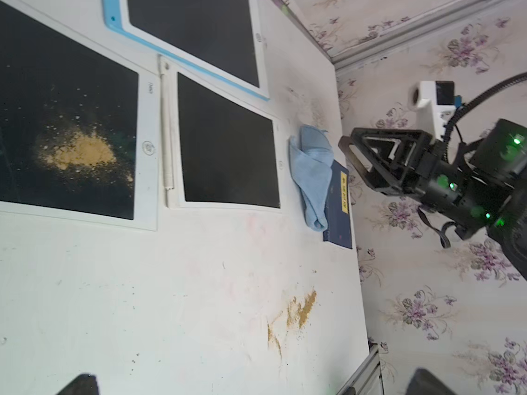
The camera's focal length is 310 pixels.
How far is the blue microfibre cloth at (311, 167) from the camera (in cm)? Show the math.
True size ≈ 18.2 cm
Edges: (311, 126), (311, 228)
Size in the image = 228 − 126 = 102 px
Distance = focal length × true size ÷ size in the image = 310 × 18.2 ÷ 102 = 55.3 cm
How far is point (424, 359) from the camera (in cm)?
78.1
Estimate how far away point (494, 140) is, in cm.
37.9
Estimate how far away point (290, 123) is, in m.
0.589
